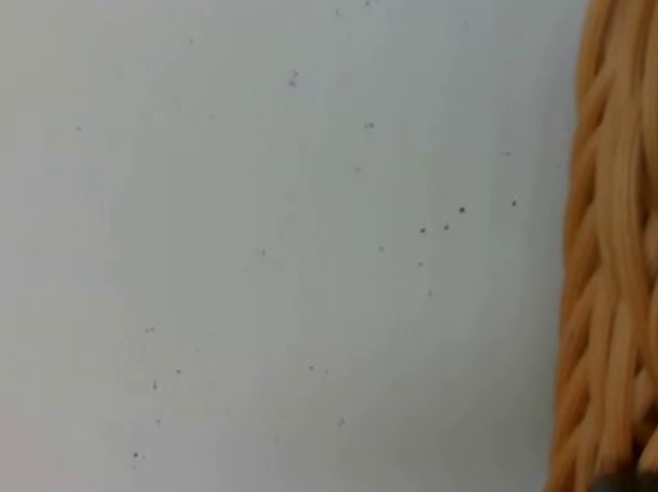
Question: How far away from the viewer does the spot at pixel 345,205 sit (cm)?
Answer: 19.6 cm

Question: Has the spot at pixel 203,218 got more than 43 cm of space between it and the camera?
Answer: Nope

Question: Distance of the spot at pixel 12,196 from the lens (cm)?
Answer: 16.8 cm

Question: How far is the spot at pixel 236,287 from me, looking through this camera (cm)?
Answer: 19.1 cm

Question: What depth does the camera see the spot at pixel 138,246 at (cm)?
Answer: 18.0 cm

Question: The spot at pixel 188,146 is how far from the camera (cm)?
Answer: 18.0 cm

